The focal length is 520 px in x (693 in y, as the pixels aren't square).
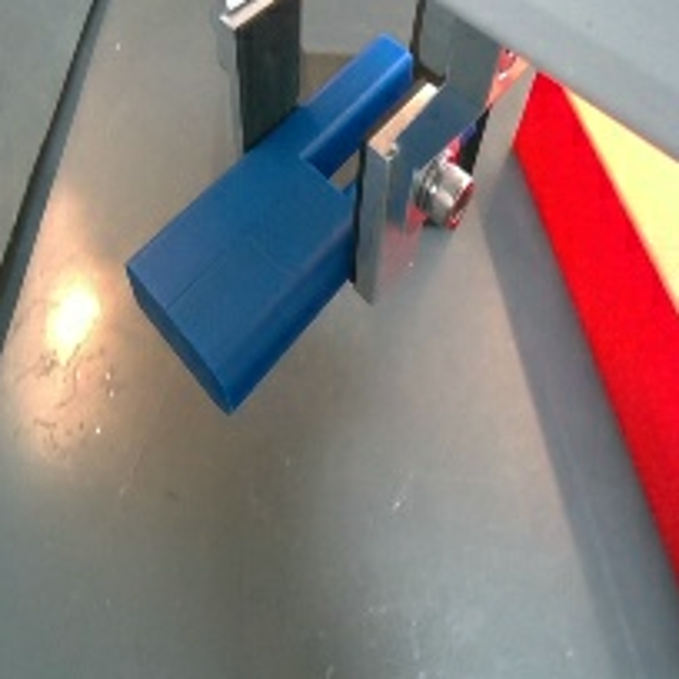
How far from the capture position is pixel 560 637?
190 millimetres

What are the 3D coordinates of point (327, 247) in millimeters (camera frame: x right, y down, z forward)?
(-3, -19, 141)

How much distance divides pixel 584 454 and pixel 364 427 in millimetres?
92

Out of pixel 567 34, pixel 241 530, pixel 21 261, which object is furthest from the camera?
pixel 21 261

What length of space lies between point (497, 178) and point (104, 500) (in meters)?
0.245

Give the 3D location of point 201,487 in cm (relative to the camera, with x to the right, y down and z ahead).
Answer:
(-5.3, 4.3, 19.8)

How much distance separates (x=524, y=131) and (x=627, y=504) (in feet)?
0.554

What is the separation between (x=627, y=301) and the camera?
22.8 cm

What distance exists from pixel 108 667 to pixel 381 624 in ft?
0.300

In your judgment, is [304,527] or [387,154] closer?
[387,154]

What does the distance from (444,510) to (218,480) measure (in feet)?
0.289

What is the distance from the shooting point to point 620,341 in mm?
232

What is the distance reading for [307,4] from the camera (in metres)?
0.385

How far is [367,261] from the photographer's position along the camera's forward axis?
138 millimetres

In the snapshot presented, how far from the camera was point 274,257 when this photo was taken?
0.452 ft

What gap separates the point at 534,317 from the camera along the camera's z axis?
0.260 metres

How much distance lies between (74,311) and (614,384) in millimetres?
243

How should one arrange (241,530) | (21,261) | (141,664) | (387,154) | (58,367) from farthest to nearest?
(21,261) > (58,367) > (241,530) > (141,664) > (387,154)

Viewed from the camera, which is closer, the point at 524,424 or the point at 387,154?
the point at 387,154

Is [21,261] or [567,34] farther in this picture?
[21,261]

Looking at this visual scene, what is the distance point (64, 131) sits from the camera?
28.8cm

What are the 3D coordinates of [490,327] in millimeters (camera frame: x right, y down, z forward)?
(72, -4, 253)

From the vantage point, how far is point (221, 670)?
17.0 centimetres
